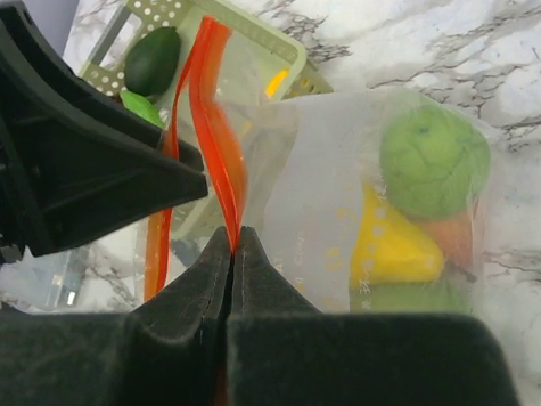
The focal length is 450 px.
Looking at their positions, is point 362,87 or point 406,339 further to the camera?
point 362,87

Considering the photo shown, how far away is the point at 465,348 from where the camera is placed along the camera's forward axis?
3.3 centimetres

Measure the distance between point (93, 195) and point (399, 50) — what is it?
12.72 inches

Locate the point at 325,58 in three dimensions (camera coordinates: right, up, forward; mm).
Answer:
(56, 148, 454)

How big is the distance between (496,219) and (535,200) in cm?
3.0

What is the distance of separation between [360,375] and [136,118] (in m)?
0.227

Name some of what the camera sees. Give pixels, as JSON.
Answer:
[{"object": "zipper", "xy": [213, 120]}]

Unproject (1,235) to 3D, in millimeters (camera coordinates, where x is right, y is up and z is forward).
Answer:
(-114, -14, 185)

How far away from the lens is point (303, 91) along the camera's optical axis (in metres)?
0.395

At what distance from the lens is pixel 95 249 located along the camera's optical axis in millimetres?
593

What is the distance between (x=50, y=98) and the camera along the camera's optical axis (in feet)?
0.555

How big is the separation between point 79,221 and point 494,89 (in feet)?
1.076

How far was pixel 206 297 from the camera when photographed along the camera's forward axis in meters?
0.089

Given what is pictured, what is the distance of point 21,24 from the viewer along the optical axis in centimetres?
19.6

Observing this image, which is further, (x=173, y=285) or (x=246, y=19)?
(x=246, y=19)

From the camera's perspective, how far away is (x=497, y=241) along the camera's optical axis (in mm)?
340

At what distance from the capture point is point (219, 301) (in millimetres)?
88

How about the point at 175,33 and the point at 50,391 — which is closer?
the point at 50,391
